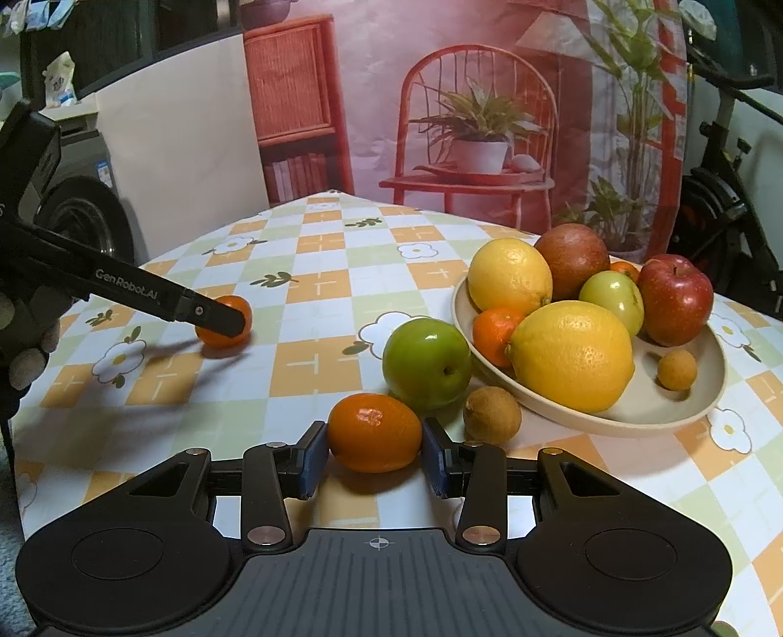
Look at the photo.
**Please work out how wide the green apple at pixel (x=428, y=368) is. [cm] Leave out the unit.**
4.3

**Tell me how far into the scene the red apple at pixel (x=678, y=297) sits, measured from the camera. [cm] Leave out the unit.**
16.9

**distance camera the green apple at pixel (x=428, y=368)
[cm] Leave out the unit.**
16.7

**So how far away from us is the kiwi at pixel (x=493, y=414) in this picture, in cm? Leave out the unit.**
14.9

